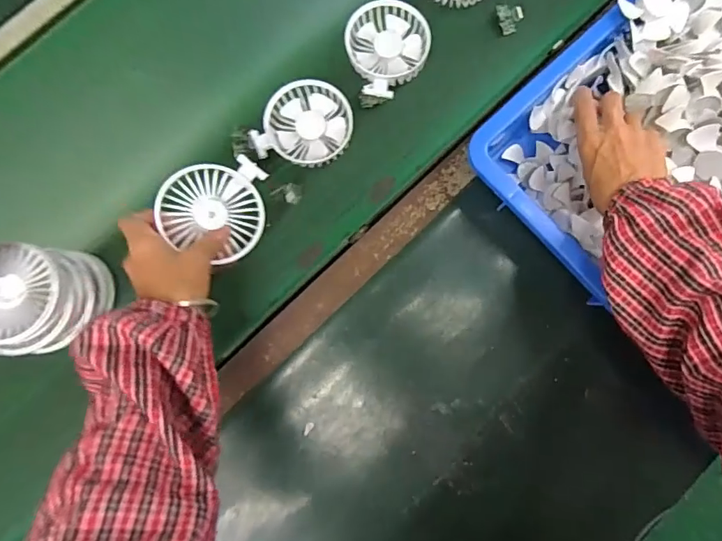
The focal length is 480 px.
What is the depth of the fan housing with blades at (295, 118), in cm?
51.9
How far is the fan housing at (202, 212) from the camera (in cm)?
44.8
